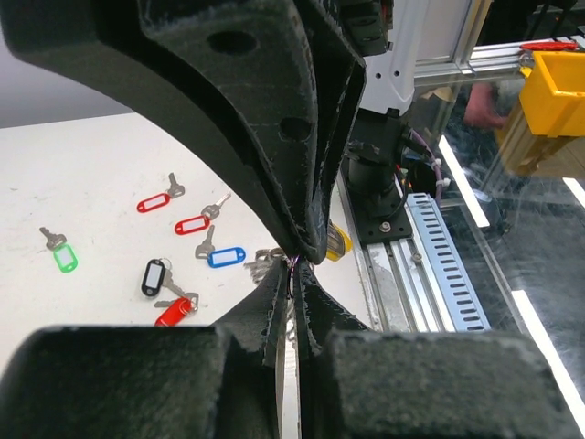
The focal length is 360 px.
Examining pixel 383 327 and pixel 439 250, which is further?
pixel 439 250

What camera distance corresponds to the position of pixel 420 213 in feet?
1.594

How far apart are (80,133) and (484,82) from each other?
0.740 meters

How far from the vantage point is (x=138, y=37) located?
0.203 feet

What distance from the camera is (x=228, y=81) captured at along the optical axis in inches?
2.72

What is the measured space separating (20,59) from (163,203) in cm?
47.7

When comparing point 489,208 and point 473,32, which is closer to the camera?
point 489,208

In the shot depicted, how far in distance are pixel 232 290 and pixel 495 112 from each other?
0.527 metres

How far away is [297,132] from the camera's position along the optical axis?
0.089m

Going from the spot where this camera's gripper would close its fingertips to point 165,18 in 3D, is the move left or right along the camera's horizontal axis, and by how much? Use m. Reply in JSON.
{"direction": "left", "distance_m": 0.019}

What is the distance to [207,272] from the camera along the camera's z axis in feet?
1.467

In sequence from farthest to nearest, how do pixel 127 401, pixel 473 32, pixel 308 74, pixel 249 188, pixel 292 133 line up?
pixel 473 32, pixel 249 188, pixel 292 133, pixel 308 74, pixel 127 401

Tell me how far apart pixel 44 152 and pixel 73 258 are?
0.252 metres

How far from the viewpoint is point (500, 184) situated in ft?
1.670

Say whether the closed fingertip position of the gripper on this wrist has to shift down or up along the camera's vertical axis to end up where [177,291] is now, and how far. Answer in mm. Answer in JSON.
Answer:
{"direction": "down", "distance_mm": 64}

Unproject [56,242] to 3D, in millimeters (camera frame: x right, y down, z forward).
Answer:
(-325, 27, 487)

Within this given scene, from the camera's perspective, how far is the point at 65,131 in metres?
0.635

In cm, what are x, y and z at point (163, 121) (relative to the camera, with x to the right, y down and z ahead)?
(-3.2, -2.5, 8.7)

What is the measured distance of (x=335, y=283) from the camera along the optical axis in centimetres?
42.9

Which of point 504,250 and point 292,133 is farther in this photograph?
point 504,250

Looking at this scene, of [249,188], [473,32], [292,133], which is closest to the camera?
[292,133]

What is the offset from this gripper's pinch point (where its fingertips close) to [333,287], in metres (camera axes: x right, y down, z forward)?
(0.048, 0.059, 0.277)

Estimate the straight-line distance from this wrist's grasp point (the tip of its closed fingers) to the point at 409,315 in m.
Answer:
0.298

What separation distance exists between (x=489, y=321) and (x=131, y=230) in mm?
463

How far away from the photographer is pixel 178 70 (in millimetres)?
71

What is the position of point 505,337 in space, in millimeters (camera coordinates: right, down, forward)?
(21, 11, 35)

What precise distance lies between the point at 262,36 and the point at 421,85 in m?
0.693
